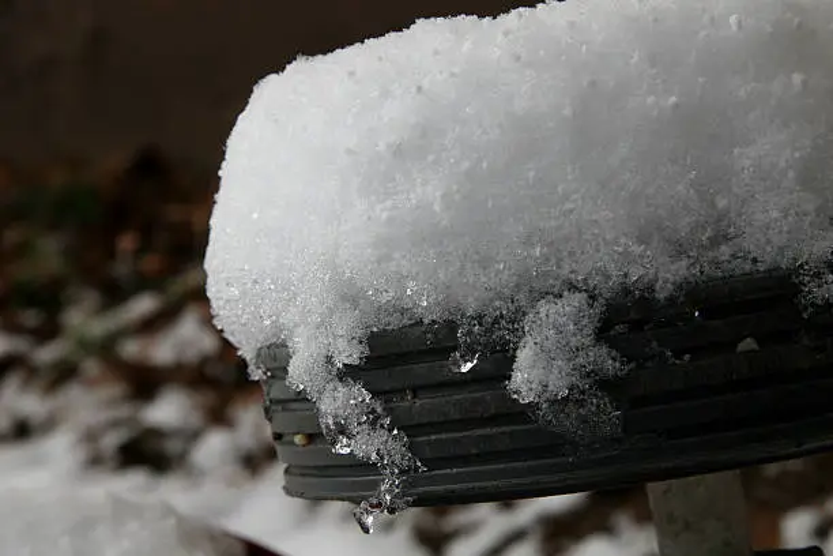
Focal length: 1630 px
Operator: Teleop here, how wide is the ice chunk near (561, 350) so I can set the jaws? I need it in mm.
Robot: 28
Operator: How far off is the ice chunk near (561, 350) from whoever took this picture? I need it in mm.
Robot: 383
